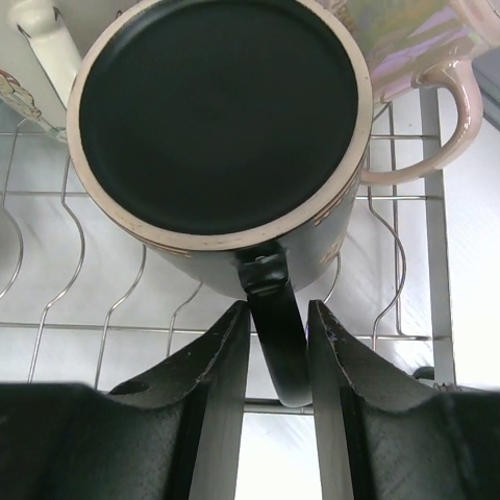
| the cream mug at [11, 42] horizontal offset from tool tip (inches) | left 4.4 |
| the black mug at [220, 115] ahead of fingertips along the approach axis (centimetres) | 3.8 |
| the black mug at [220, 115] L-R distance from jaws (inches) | left 0.7 |
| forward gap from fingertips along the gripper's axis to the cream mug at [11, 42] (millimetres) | 95 |
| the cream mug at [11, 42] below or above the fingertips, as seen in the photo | above |
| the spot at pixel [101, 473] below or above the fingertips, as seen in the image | below |
